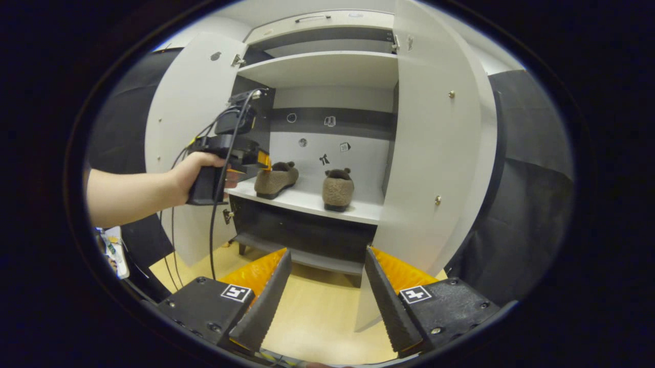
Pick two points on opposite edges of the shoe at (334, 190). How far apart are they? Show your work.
True size ≈ 7.2 cm
Edges: (323, 190), (353, 190)
Apparent size = 353 − 323 = 30 px
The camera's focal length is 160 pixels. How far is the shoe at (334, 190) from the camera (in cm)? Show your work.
Distance from the camera = focal length × true size / apparent size = 160 × 7.2 / 30 = 38.4 cm
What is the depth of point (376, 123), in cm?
54.1
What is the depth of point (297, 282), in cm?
46.3
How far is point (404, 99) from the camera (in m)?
0.226
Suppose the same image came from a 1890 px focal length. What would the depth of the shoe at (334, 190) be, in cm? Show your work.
Distance from the camera = focal length × true size / apparent size = 1890 × 7.2 / 30 = 453.6 cm
